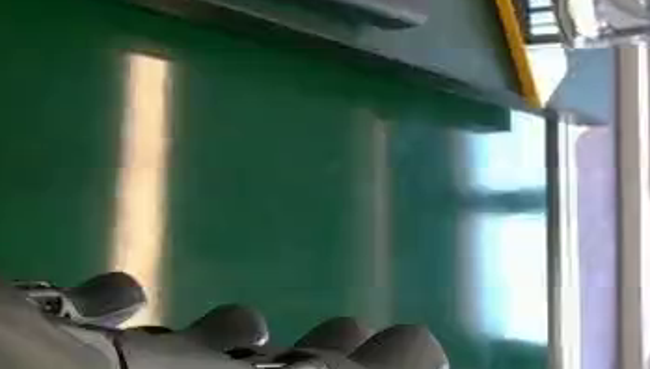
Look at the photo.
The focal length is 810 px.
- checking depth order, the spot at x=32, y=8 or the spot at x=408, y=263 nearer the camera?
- The spot at x=32, y=8
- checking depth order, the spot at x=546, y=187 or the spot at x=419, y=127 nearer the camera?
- The spot at x=419, y=127
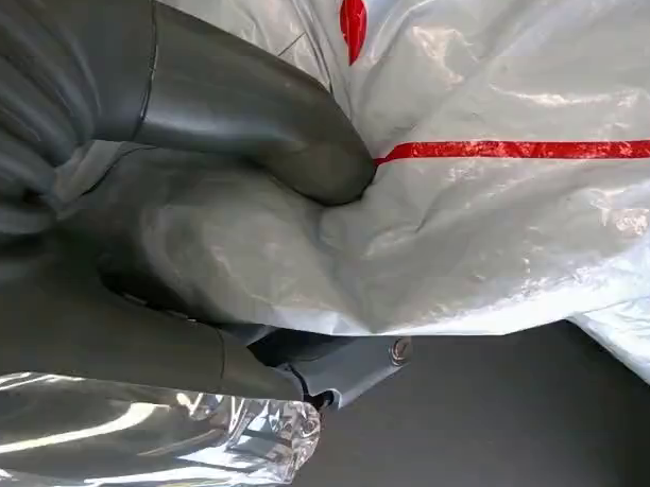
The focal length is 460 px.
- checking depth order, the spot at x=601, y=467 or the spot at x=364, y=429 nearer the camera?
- The spot at x=364, y=429
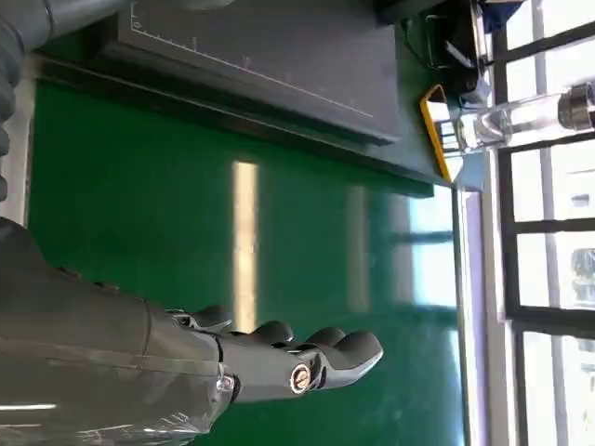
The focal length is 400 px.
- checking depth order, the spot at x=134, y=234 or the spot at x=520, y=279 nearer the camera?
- The spot at x=134, y=234
